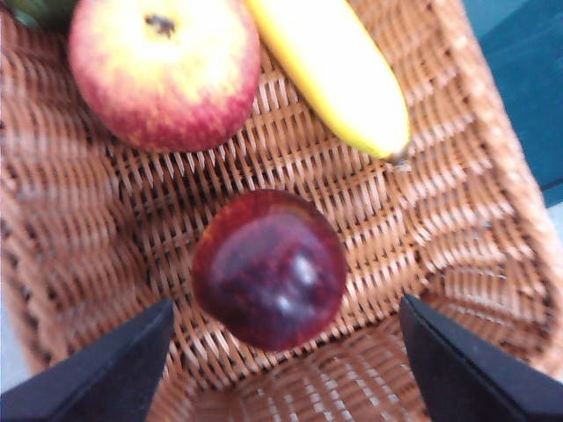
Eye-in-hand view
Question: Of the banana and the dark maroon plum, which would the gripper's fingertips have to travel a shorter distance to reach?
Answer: dark maroon plum

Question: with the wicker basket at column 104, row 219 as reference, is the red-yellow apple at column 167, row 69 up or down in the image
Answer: up

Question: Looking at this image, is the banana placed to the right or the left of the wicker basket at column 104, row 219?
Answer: right

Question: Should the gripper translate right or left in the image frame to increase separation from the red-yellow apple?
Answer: right

